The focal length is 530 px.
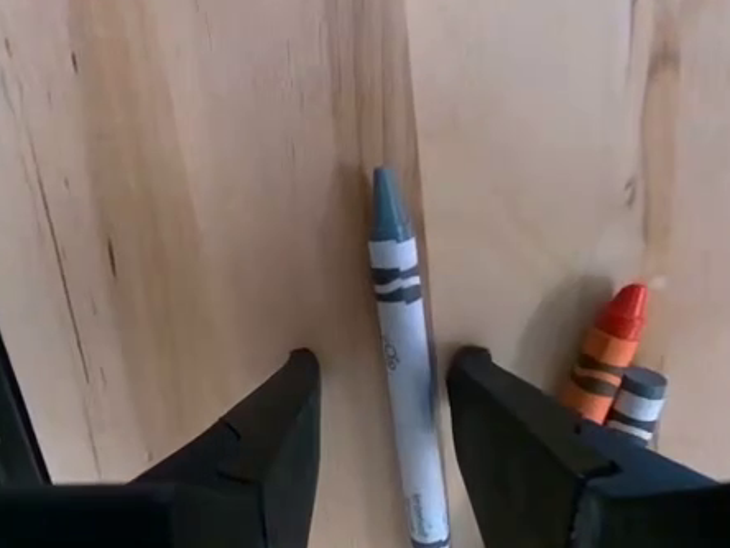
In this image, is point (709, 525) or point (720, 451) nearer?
point (709, 525)

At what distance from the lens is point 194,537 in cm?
3.6

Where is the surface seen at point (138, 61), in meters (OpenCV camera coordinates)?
(-0.036, -0.033, 0.082)

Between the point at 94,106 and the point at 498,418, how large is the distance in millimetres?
85

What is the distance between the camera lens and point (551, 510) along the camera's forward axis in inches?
2.58

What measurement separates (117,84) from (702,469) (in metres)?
0.119

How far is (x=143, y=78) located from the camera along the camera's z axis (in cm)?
8.3

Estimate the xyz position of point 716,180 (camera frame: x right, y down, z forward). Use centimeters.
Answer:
(5.5, -1.5, 8.6)

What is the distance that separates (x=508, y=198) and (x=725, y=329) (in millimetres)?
40

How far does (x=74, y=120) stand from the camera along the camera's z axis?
0.306 feet

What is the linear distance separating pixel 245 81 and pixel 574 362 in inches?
2.78

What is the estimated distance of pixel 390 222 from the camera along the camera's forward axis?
97mm

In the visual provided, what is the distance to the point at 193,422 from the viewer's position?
0.115 m

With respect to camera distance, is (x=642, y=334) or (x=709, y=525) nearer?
(x=709, y=525)

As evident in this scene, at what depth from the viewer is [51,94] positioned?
9.2 cm

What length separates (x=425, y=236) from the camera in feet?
0.336

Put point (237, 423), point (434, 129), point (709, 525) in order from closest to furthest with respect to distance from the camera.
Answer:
point (709, 525), point (237, 423), point (434, 129)
